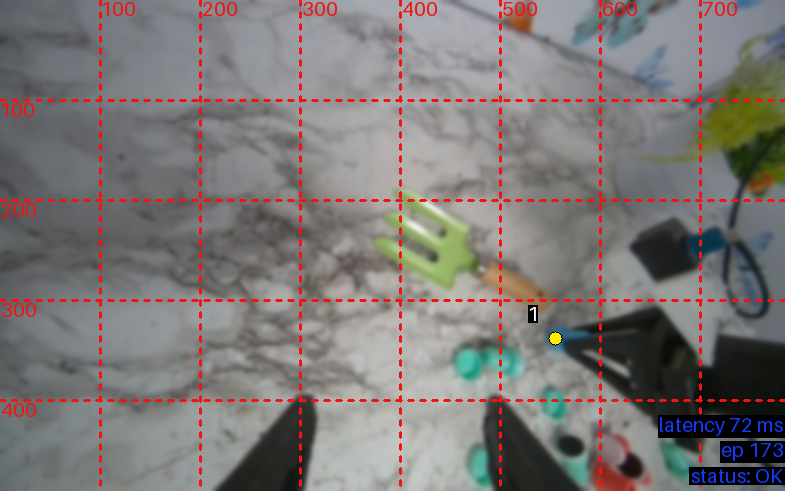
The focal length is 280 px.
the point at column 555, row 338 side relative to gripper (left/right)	Right.
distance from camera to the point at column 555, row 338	0.286 m.
